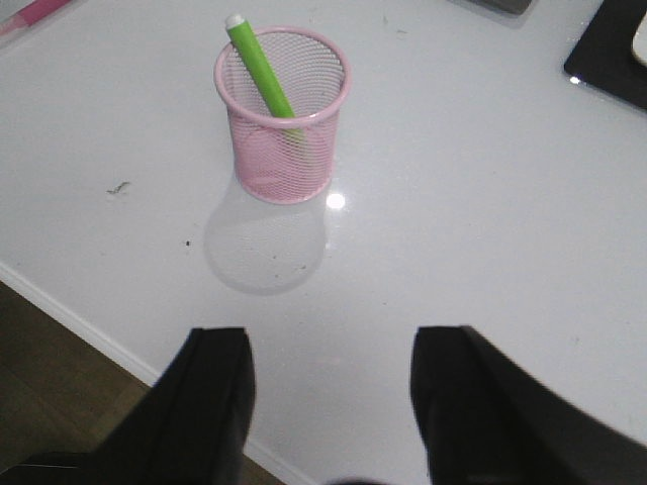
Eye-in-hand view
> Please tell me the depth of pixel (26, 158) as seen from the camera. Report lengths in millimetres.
400mm
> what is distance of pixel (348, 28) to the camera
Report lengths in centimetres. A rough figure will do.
50cm
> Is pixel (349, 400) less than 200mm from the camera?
no
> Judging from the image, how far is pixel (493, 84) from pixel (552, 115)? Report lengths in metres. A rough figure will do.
0.06m
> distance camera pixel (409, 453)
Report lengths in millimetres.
312mm
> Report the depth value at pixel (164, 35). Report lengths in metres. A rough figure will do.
0.48m
